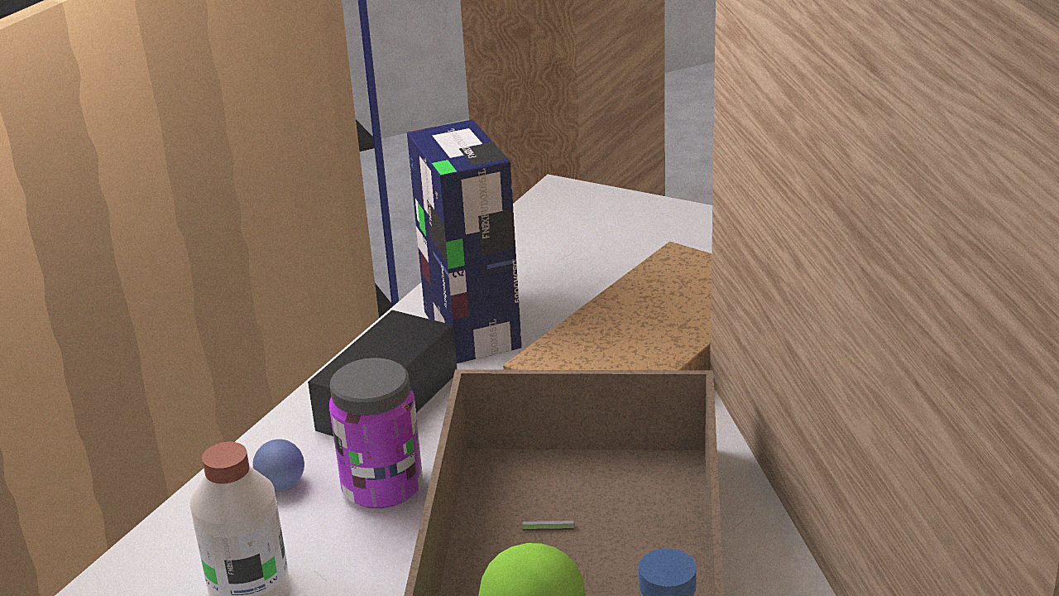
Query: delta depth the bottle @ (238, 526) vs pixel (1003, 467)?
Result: 25.1 centimeters
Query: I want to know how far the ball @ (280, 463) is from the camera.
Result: 112.3 centimeters
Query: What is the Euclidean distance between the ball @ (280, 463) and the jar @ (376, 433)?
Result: 9.4 centimeters
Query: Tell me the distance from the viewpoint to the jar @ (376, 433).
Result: 107.9 centimeters
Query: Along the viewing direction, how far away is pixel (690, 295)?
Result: 131.2 centimeters
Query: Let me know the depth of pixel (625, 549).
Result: 106.1 centimeters
